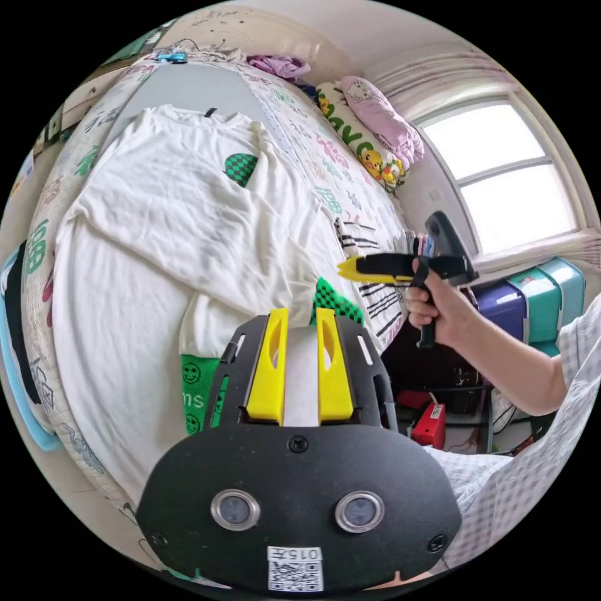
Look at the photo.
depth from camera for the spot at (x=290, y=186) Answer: 292 mm
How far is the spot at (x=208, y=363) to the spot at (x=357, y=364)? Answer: 138 mm
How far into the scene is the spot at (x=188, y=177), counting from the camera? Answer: 178 mm
